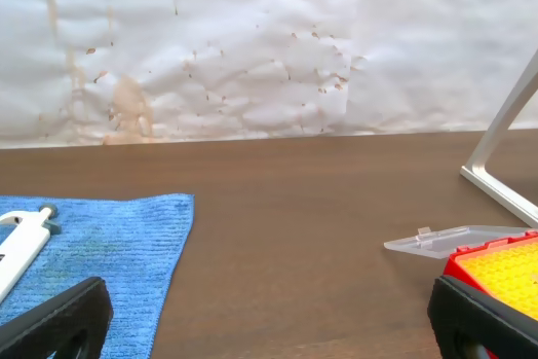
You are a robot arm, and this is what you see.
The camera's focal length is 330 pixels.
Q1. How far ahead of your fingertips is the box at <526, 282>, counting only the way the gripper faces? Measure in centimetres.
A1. ~13.2 cm.

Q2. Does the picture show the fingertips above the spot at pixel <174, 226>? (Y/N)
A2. N.

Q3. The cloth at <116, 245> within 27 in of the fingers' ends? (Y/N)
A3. Y.

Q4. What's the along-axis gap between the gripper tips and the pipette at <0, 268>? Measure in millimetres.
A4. ~136 mm.

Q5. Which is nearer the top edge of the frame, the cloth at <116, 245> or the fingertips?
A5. The cloth at <116, 245>.

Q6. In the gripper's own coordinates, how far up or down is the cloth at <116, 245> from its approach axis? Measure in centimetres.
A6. 14.9 cm down.

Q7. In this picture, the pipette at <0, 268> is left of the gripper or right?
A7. Left.

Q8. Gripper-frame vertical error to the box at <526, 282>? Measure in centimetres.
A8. 11.2 cm down.

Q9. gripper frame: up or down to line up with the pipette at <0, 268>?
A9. Down.

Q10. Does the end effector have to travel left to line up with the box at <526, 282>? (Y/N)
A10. N.

